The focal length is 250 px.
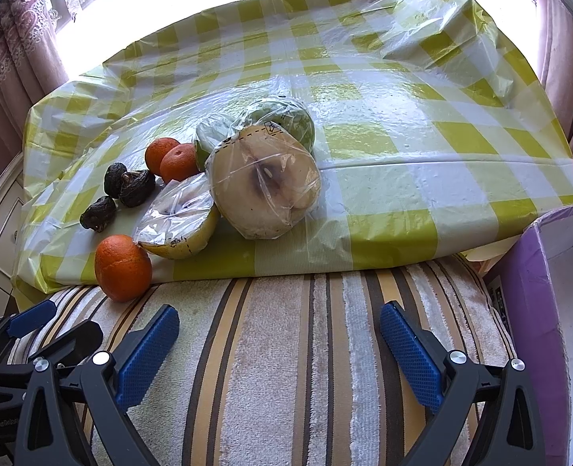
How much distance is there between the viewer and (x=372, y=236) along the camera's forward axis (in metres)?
0.14

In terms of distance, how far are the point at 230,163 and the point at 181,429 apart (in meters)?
0.13

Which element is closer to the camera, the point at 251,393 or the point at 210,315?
the point at 251,393

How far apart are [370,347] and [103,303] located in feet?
0.57

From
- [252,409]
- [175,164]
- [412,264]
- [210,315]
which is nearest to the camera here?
[252,409]

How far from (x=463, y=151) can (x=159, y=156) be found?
0.27 metres

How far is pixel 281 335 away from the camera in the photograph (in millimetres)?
104

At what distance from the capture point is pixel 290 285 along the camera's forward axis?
0.436 ft

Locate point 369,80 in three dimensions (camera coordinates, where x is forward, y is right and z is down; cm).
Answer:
(27.7, 11.5, -21.1)

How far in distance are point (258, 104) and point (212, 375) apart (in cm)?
16.8

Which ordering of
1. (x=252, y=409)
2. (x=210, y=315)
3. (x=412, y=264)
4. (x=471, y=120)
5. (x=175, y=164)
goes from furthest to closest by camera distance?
(x=471, y=120)
(x=175, y=164)
(x=412, y=264)
(x=210, y=315)
(x=252, y=409)

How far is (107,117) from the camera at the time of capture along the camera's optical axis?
0.41m

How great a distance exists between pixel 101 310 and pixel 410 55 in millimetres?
525

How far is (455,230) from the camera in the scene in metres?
0.13

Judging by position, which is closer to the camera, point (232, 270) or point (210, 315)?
point (210, 315)

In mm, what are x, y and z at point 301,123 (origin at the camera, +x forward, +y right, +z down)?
(158, 10, -76)

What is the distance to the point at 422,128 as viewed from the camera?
19.3 cm

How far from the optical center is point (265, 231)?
13.1 cm

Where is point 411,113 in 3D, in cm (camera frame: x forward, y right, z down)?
(21.1, 13.2, -12.6)

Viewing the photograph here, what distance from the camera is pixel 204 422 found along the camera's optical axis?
0.07 metres

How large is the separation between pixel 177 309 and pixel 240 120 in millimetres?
129

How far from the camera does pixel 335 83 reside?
278mm

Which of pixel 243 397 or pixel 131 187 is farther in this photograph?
pixel 131 187
